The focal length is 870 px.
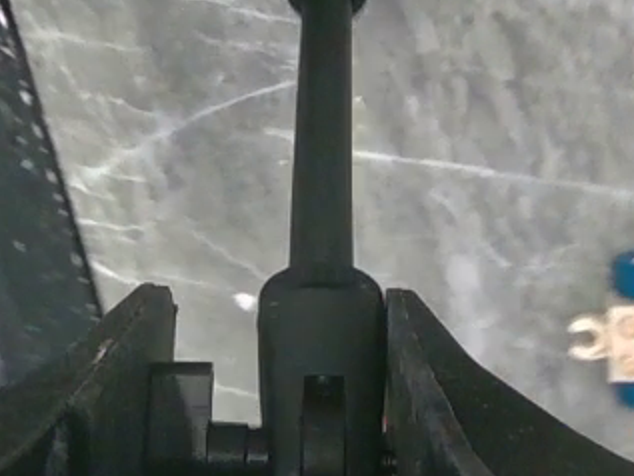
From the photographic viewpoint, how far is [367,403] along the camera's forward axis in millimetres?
133

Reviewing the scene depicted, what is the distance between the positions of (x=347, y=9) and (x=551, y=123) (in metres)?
0.184

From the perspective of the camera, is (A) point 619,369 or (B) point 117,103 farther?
(B) point 117,103

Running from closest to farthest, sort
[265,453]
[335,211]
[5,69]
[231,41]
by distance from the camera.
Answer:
[265,453]
[335,211]
[231,41]
[5,69]

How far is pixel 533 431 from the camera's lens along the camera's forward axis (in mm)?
86

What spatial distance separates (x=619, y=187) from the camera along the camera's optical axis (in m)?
0.354

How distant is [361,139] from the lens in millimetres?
372

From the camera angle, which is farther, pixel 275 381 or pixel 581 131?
pixel 581 131

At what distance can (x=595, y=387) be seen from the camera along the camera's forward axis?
14.99 inches

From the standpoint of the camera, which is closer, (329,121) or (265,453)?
(265,453)

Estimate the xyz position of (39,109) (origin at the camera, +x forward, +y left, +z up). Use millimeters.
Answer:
(403, 130, 61)

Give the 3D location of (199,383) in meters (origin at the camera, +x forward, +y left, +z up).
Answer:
(0.133, 0.018, -0.022)

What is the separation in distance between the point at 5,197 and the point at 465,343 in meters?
0.229

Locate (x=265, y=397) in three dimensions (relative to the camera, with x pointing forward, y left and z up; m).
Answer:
(0.134, 0.008, -0.024)

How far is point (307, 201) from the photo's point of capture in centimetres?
15.9

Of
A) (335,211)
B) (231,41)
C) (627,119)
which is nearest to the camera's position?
(335,211)

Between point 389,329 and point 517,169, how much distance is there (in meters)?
0.248

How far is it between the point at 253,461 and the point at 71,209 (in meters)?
0.314

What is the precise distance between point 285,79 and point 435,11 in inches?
2.75

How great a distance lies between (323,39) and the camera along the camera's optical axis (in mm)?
183

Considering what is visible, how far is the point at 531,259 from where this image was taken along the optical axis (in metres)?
0.371

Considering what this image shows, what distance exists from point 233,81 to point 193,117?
1.00 inches

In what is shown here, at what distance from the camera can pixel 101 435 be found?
0.094 m
